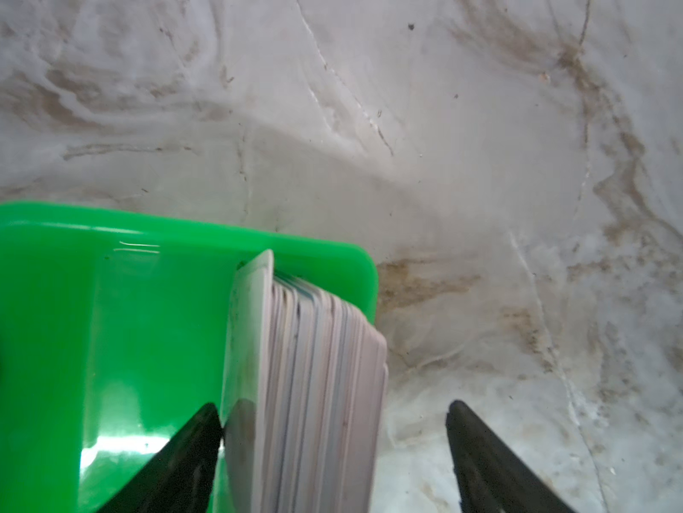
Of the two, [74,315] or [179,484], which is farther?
[74,315]

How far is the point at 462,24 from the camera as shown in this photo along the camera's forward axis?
0.130 metres

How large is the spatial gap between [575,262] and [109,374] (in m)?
0.212

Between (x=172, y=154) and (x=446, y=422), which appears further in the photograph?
(x=172, y=154)

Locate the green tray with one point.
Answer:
(42, 332)

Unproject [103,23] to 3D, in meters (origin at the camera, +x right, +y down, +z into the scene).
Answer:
(-0.104, -0.095, 0.121)

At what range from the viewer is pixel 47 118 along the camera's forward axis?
120 millimetres

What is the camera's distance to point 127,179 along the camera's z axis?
0.122 metres

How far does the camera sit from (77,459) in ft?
0.390

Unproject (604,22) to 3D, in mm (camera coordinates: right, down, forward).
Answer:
(121, -101, 134)

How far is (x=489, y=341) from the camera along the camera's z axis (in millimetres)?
132

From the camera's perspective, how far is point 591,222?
13.5 cm

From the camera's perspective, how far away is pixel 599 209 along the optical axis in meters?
0.135

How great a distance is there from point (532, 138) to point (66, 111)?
0.678ft

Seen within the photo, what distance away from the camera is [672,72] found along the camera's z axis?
13.6cm

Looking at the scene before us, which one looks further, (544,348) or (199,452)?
(544,348)

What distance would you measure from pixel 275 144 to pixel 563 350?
0.157m

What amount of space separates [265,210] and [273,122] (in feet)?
0.121
